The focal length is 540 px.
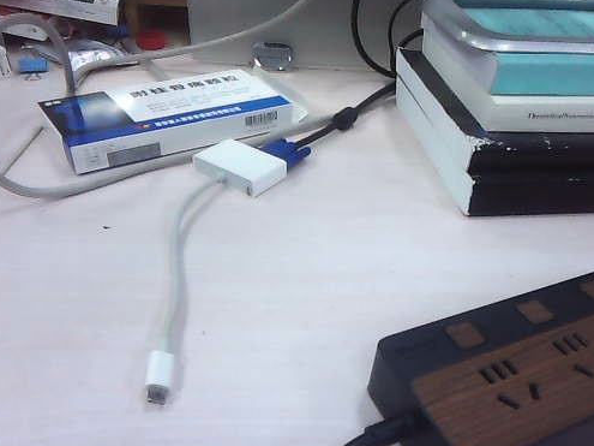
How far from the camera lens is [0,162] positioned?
0.420 m

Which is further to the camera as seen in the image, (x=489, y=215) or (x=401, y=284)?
(x=489, y=215)

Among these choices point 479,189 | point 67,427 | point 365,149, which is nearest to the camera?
point 67,427

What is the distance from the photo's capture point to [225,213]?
0.374 metres

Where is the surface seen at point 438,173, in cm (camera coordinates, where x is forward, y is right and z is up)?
(43.0, 11.3, 3.9)

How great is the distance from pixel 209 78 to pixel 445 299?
0.317 meters

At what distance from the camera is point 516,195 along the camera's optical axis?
375 millimetres

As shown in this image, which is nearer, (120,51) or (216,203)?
(216,203)

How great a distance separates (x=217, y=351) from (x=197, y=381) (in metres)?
0.020

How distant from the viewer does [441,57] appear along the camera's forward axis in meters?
0.467

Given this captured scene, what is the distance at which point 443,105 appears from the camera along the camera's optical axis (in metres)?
0.420

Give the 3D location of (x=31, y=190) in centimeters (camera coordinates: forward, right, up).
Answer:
(37.6, -17.6, 2.1)

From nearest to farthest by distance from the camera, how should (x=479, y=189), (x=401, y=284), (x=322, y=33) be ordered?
(x=401, y=284), (x=479, y=189), (x=322, y=33)

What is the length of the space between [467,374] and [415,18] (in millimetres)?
441

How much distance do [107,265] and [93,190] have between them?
0.290ft

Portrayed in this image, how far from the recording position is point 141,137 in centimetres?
41.7

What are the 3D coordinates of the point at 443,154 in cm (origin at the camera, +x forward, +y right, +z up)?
(41.6, 11.3, 5.3)

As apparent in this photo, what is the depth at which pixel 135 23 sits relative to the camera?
0.655 m

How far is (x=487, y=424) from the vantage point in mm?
203

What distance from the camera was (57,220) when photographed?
1.187 ft

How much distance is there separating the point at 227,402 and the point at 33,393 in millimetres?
87

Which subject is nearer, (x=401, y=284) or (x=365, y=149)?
(x=401, y=284)

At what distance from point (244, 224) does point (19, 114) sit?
0.836ft
